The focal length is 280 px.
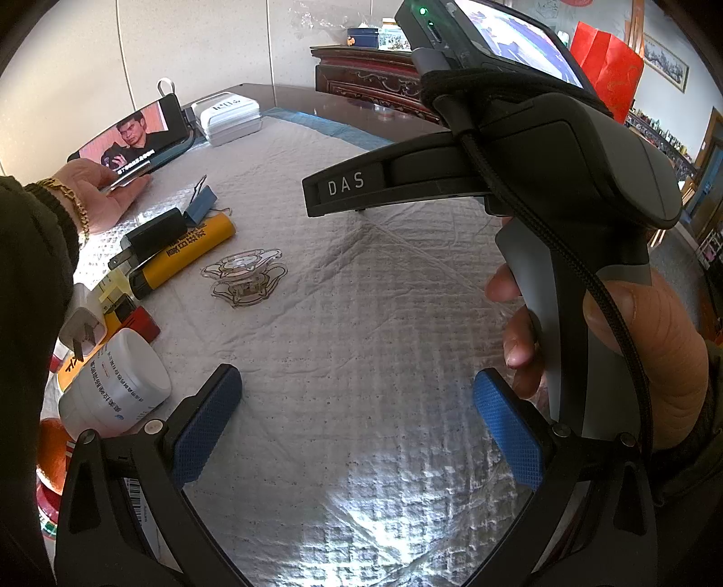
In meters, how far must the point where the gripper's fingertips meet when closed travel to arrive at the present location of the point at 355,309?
0.028

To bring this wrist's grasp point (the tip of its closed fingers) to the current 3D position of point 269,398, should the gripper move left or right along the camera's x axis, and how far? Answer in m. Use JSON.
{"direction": "left", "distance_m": 0.036}

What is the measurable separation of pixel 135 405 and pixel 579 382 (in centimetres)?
16.5

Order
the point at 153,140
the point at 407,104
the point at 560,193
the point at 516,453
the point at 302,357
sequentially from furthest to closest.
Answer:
1. the point at 407,104
2. the point at 153,140
3. the point at 302,357
4. the point at 516,453
5. the point at 560,193

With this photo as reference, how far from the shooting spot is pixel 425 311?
0.435 feet

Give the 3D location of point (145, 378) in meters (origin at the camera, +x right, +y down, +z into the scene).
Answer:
(-0.084, 0.032, 0.083)

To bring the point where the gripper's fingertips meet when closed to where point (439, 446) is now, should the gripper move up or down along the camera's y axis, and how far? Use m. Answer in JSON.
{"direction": "down", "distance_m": 0.024}

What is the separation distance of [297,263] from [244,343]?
0.054 m

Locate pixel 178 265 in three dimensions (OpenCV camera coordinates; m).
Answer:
(-0.106, -0.018, 0.140)

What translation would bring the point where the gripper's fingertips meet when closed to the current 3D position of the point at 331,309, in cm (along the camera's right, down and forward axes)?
(-1.2, -2.9, 0.2)

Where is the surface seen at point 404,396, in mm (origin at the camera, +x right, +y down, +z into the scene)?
(19, 41, 108)

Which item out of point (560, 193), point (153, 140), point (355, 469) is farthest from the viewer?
point (153, 140)

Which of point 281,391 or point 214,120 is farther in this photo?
point 214,120

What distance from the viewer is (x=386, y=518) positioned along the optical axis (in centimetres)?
7.8

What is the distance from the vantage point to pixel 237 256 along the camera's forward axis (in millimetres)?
153

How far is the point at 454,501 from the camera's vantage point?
0.266ft

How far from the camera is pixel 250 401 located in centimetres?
10.5

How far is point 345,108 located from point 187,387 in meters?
0.378

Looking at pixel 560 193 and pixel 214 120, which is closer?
pixel 560 193

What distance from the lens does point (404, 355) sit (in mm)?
119

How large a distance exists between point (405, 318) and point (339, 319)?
3.1cm

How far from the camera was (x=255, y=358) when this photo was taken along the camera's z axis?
0.117 metres

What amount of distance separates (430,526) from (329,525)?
0.124 feet

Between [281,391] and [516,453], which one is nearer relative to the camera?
[516,453]

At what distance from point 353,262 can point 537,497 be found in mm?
135

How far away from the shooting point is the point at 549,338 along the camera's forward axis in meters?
0.082

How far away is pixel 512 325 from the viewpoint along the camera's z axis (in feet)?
0.327
